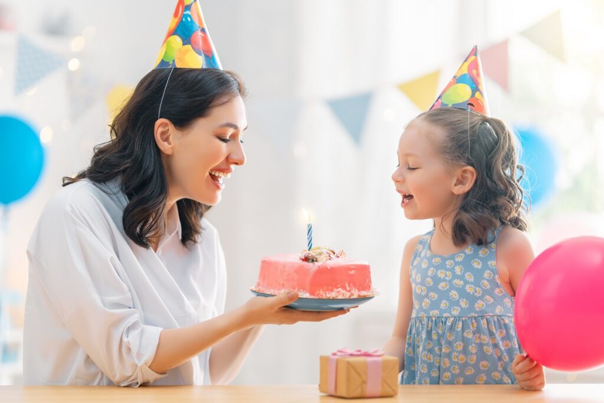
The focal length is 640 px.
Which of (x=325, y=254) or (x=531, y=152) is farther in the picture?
(x=531, y=152)

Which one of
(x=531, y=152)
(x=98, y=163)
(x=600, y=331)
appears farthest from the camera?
(x=531, y=152)

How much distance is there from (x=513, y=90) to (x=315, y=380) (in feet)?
5.51

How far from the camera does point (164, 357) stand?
1321 millimetres

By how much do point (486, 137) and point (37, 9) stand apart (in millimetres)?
2344

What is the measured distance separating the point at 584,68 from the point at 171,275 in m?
2.11

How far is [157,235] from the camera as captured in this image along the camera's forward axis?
5.23ft

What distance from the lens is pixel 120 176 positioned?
1.63 meters

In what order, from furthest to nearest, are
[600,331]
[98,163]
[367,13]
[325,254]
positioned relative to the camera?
[367,13] → [98,163] → [325,254] → [600,331]

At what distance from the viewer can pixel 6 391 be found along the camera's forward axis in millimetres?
1213

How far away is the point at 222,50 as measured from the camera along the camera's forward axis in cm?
326

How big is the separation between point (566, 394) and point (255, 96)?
2251 millimetres

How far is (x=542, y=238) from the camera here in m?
2.76

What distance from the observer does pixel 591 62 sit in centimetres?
283

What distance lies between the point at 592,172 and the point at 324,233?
1.25 m

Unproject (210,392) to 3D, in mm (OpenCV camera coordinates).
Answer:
(-174, 364, 1225)

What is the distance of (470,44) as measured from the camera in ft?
9.68

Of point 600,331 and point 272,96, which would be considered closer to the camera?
point 600,331

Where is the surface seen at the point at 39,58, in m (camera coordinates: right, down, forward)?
(-1.19, -0.65, 2.91)

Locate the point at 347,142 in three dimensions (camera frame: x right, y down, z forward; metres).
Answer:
(0.22, -0.29, 3.12)

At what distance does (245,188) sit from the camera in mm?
3270

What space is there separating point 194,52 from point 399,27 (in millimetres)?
1614

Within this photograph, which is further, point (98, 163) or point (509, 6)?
point (509, 6)
